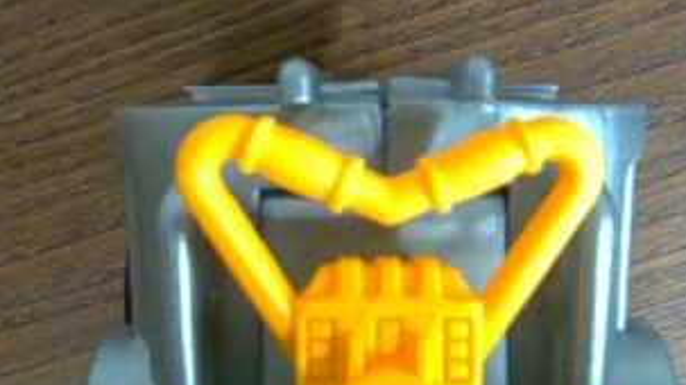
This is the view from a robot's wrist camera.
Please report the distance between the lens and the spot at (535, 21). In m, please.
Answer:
0.119 meters
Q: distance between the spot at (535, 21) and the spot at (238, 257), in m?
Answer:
0.077 meters
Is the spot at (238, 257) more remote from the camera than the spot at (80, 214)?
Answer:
no
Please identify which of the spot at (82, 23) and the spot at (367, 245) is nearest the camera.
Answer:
the spot at (367, 245)
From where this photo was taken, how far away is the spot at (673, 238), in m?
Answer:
0.123 meters
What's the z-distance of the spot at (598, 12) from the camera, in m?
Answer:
0.118 meters
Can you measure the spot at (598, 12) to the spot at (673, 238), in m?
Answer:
0.041 meters
